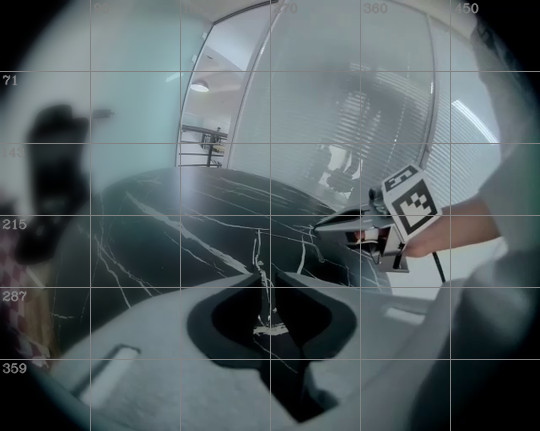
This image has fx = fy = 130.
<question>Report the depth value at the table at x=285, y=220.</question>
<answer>322 mm.</answer>
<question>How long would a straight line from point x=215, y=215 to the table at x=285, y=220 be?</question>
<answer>168 mm.</answer>
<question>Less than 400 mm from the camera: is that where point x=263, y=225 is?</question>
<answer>Yes.</answer>
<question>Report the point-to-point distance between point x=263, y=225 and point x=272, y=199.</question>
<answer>174 mm.</answer>
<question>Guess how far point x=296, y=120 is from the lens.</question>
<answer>601 mm.</answer>
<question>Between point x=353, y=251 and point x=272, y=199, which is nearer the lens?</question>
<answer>Point x=353, y=251.</answer>
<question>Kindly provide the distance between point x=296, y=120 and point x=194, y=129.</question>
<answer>1705 mm.</answer>
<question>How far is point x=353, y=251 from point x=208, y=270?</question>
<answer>321 mm.</answer>
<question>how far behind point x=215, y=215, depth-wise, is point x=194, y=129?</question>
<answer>1238 mm.</answer>
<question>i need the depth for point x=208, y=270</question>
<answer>147 mm.</answer>
